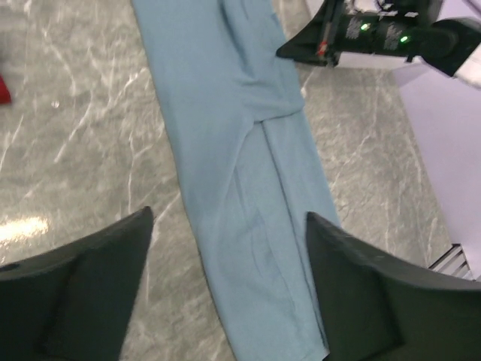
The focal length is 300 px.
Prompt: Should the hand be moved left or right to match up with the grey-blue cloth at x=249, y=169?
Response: Right.

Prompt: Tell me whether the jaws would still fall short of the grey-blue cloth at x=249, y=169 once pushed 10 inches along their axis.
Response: No.

